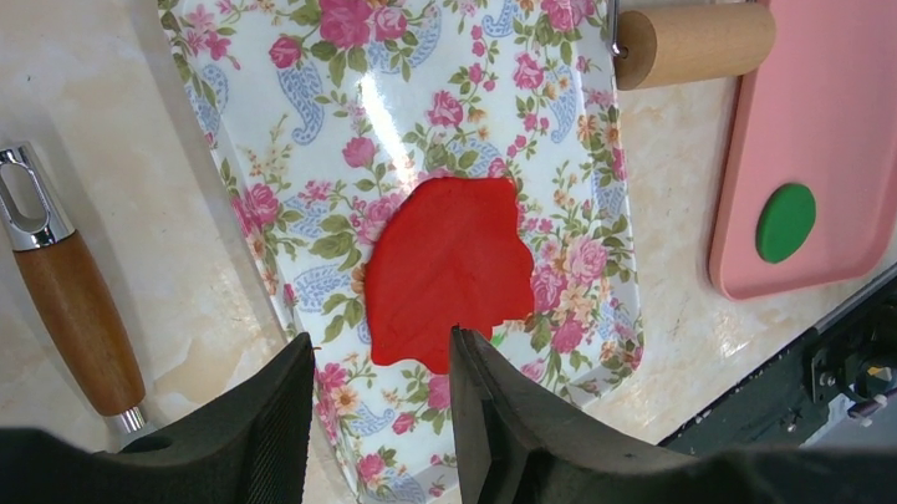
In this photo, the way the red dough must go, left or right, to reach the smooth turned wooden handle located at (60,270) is left.
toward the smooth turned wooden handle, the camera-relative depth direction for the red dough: closer
